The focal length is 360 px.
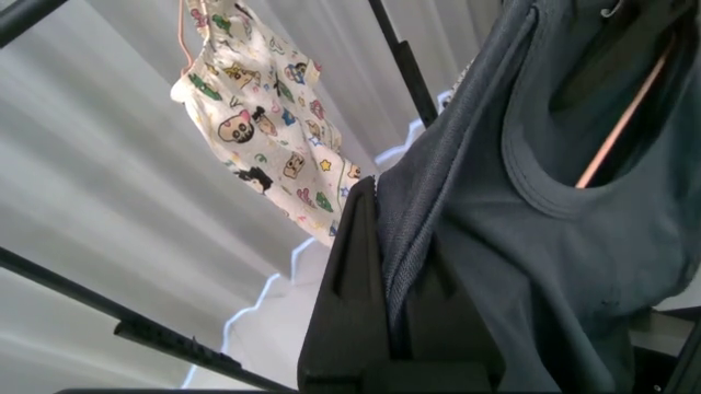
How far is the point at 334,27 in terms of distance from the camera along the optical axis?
1.25m

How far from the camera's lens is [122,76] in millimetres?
958

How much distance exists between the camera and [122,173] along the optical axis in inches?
40.80

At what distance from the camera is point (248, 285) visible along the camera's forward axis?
1438mm

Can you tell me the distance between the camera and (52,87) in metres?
0.87

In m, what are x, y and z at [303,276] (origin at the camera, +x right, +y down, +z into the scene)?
(-0.181, 0.301, 1.431)

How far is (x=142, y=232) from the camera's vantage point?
1.12 m

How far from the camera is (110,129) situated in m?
0.98

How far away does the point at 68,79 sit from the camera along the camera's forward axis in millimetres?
886

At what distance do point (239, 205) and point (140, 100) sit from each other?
467 millimetres

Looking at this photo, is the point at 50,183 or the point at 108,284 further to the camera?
the point at 108,284

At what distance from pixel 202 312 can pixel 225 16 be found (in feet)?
3.78

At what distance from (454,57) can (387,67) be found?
42.1 cm

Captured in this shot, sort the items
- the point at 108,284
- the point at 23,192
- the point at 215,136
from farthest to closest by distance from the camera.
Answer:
the point at 108,284, the point at 23,192, the point at 215,136

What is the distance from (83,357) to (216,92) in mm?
1159

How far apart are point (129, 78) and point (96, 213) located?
1.336 feet

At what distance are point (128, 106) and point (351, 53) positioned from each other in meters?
0.77

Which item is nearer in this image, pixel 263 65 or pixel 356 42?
pixel 263 65

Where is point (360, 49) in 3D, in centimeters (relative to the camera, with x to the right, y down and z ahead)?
(4.6, -58.2, 134.2)

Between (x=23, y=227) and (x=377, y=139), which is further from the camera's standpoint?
(x=377, y=139)

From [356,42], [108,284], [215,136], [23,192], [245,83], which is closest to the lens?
[215,136]

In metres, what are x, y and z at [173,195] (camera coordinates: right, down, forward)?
(-0.569, -0.022, 1.143)

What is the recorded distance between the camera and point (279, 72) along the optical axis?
2.229 ft
